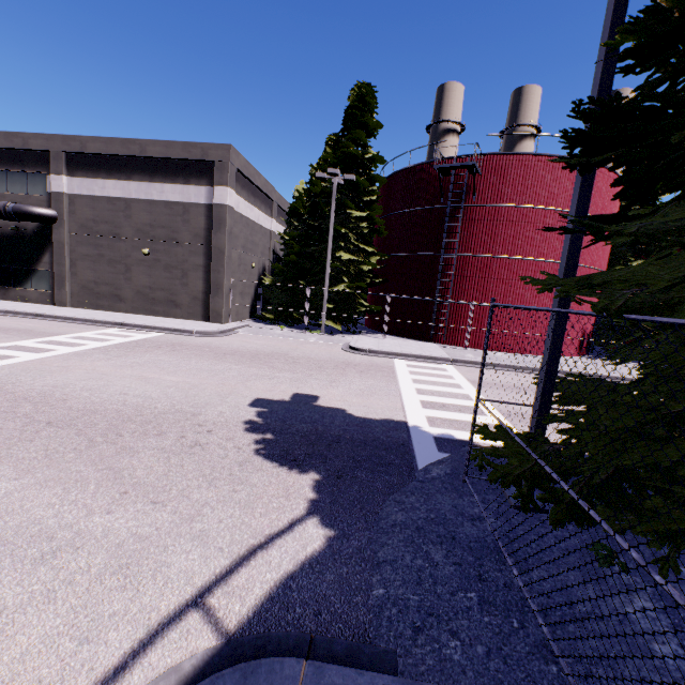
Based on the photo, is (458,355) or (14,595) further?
(458,355)

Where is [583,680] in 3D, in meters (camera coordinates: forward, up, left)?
(2.91, -2.87, -2.05)

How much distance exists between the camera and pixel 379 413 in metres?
9.23

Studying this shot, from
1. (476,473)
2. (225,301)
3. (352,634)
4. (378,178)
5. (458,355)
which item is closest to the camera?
(352,634)

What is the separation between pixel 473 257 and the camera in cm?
2220

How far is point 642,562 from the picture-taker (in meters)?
2.25

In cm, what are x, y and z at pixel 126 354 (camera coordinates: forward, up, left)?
(1305, -47, 822)

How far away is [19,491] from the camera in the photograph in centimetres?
480

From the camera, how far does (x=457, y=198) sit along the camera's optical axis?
2228 centimetres

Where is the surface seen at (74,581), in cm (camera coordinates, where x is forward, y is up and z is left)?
(351, -245, 275)

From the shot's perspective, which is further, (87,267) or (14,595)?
(87,267)

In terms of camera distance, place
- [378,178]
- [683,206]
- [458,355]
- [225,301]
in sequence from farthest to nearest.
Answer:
[378,178], [225,301], [458,355], [683,206]

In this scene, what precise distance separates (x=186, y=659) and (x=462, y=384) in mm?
12068

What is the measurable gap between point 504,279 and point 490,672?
22.1 m

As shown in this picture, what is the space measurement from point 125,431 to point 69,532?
294 centimetres

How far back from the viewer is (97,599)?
3346 mm

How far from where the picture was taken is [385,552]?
4.23 metres

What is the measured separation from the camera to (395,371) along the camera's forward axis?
1440cm

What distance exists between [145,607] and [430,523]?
11.4 ft

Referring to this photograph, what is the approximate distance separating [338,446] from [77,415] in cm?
567

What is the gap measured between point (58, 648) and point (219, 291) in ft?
68.1

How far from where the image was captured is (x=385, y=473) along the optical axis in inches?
244

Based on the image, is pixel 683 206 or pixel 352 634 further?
pixel 683 206
